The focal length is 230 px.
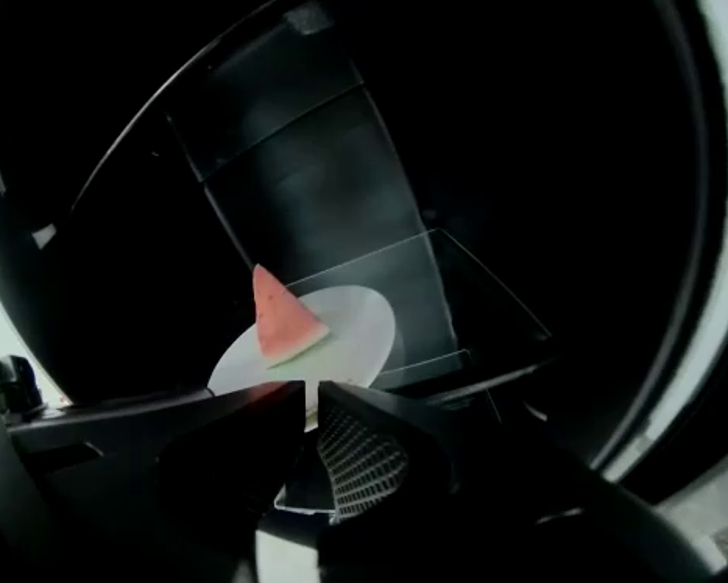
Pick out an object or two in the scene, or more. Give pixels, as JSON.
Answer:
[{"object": "plate", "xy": [337, 328]}, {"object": "watermelon", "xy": [281, 314]}, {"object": "glass shelf", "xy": [474, 290]}]

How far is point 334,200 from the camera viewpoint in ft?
1.07

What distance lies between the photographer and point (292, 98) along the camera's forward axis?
249 mm

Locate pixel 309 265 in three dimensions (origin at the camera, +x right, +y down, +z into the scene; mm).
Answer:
(-87, -41, 371)

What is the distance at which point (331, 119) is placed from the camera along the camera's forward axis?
0.27 metres

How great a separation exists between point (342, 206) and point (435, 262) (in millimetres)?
170

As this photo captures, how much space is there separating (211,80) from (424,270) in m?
0.44

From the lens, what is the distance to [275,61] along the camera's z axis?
21.7 cm

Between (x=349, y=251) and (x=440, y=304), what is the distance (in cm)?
18.4

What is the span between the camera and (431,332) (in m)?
0.44

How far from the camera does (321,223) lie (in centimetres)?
34.1

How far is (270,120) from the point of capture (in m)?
0.26

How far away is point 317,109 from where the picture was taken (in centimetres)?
26.0

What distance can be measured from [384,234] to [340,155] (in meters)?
0.13

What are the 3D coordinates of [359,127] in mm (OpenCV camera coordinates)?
(1, -221, 276)
